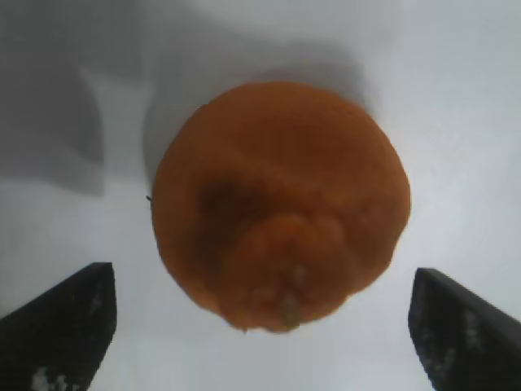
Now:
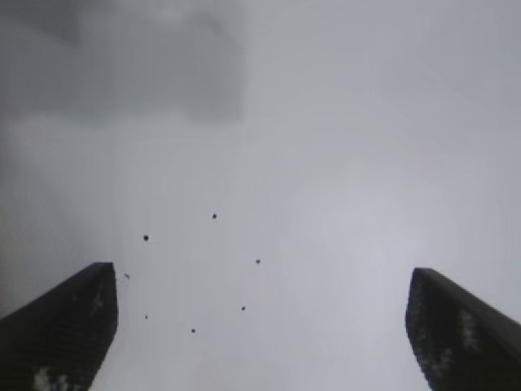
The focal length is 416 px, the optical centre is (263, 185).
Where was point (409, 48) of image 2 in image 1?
out of view
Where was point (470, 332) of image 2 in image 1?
on the gripper
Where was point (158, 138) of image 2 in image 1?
out of view
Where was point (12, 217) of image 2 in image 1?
out of view
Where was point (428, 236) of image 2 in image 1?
out of view
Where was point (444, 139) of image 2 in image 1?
out of view
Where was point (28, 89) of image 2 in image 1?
out of view
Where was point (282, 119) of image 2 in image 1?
out of view
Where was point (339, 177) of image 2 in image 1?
out of view
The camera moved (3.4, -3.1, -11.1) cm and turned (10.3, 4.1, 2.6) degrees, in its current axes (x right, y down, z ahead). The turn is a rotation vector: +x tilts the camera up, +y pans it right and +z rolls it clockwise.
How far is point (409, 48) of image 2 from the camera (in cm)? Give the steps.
In image 1: out of view, so can't triangulate
Estimated depth ≈ 26.0 cm
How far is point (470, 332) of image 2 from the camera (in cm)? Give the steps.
In image 1: it moves with the camera, so can't triangulate
Estimated depth ≈ 9.1 cm
